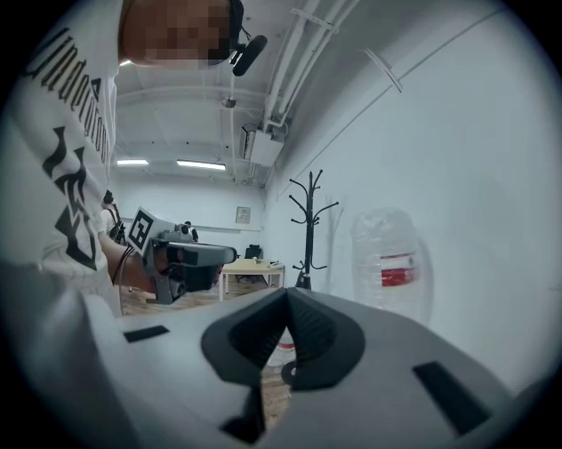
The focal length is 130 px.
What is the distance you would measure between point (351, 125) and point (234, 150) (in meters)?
2.97

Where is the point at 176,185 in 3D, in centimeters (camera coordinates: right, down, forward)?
(-363.1, -133.3, 391.8)

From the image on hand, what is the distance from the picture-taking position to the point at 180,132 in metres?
2.29

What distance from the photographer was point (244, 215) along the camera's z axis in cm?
445.1

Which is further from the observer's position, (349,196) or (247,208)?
(247,208)

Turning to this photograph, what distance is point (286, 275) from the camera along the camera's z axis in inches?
78.54

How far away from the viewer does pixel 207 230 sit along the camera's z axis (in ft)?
13.49

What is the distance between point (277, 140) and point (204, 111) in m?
1.56

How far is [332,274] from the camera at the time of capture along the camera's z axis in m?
0.99

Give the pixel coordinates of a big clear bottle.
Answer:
(388, 263)

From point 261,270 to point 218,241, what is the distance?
2.80 m

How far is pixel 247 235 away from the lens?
4.41 metres

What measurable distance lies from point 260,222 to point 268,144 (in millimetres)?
2660

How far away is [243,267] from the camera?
6.779 ft

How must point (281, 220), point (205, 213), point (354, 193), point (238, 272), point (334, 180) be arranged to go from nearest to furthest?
point (354, 193)
point (334, 180)
point (238, 272)
point (281, 220)
point (205, 213)

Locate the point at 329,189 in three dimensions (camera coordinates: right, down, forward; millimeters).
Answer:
(422, -302, 1109)

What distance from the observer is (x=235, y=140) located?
275.1 cm

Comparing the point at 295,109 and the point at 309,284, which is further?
the point at 295,109
